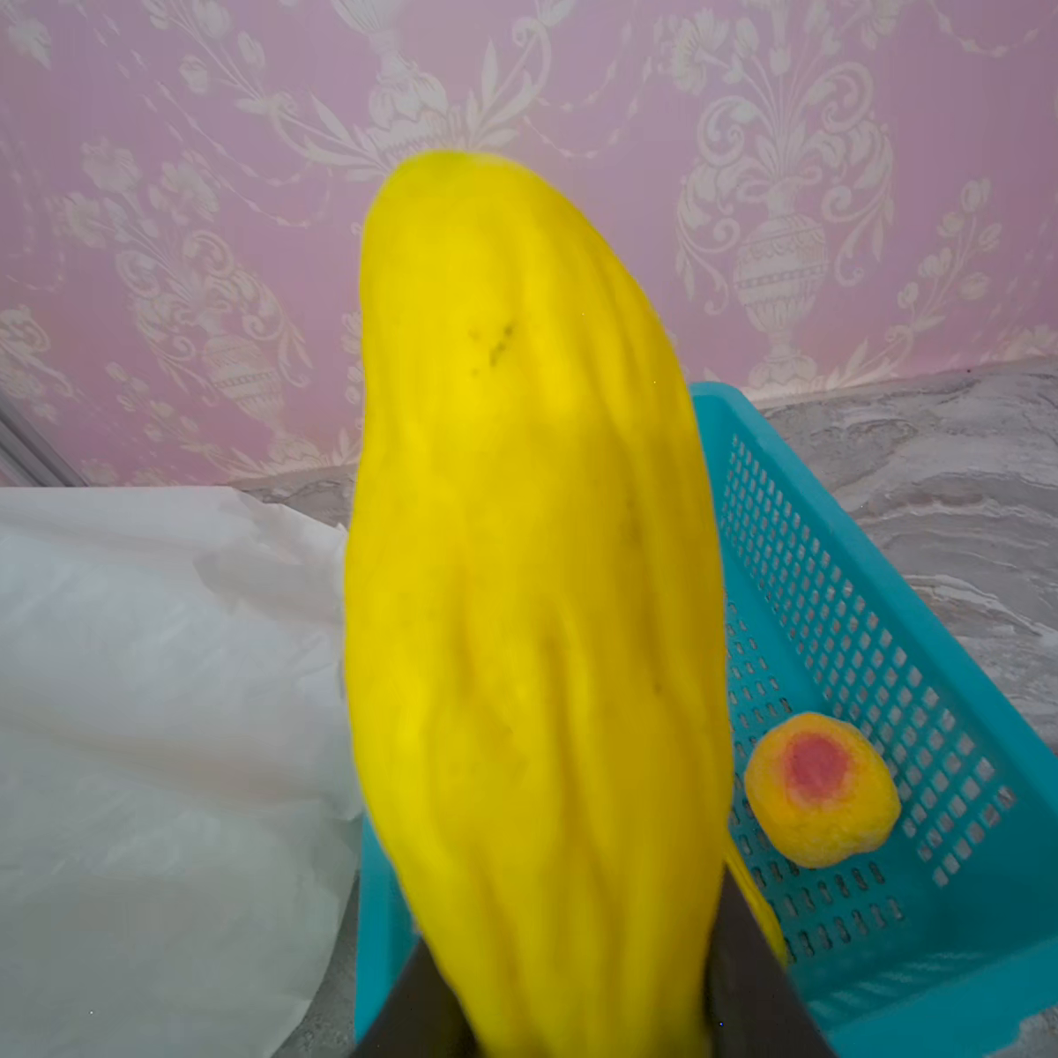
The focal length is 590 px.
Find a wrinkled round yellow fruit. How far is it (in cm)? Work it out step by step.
Pixel: (819, 780)
Endpoints: (762, 826), (879, 755)
Size in the image = √((879 - 762)² + (826 - 755)²) = 137 px
Actual size ≈ 6.4 cm
Distance from the camera = focal length · actual size / size in the image = 590 · 6.4 / 137 = 27.6 cm
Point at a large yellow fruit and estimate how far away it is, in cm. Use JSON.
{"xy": [561, 435], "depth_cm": 6.9}
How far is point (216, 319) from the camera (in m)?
0.625
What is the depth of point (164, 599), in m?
0.270
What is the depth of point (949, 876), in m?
0.273
